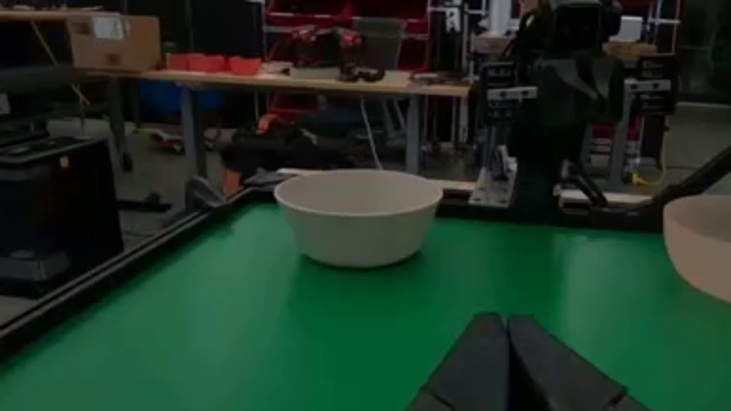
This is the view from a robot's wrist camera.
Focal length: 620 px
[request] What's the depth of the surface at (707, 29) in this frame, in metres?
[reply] 4.450
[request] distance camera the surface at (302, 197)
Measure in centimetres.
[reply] 68.7
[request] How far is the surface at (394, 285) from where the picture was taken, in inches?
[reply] 22.7
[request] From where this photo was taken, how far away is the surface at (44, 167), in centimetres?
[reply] 262.6
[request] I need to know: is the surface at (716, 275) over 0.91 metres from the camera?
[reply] No
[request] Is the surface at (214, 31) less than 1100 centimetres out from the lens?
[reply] Yes
